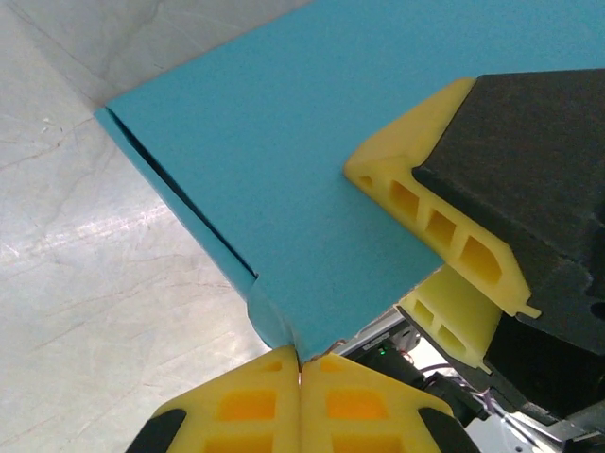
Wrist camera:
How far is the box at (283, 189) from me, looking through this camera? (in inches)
4.5in
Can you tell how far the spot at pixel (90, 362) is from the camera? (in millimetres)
234mm
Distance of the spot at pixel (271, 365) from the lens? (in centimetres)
8.0cm
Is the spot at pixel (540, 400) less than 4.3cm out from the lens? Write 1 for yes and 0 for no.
0
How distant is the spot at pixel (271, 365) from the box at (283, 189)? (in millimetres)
55mm
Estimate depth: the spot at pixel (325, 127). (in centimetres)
12.7cm
